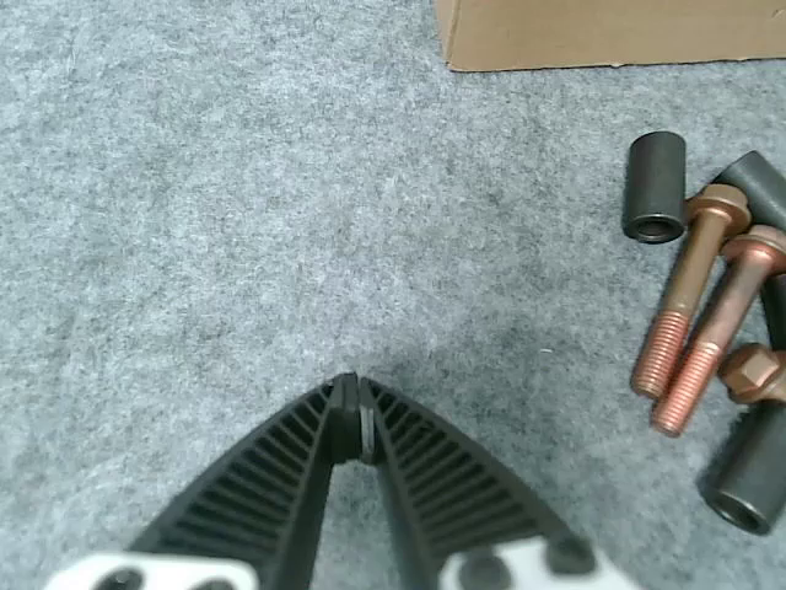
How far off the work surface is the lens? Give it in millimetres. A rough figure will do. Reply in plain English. The camera is at 166 mm.
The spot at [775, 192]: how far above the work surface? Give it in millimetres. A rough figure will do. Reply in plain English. Its height is 17 mm.
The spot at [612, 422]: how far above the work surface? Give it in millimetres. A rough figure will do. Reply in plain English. Its height is 0 mm.
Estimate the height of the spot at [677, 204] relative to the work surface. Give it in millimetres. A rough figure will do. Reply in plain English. It's 16 mm up.
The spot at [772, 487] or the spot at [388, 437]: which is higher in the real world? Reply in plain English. It's the spot at [388, 437].
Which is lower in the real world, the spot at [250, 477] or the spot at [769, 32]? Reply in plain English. The spot at [769, 32] is lower.
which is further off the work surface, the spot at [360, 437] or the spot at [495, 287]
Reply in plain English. It's the spot at [360, 437].
